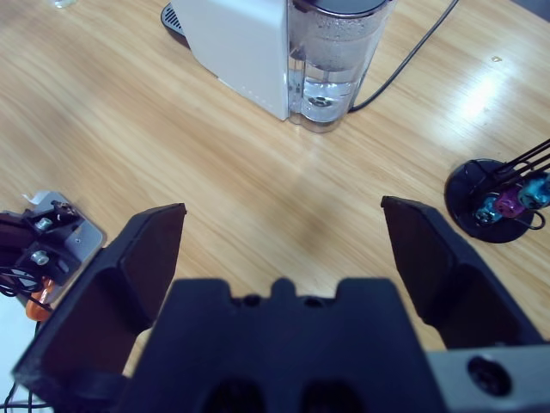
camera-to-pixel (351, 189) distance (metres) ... 0.34
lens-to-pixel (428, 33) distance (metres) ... 0.39
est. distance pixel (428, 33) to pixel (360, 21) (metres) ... 0.29
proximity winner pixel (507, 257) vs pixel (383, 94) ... pixel (507, 257)
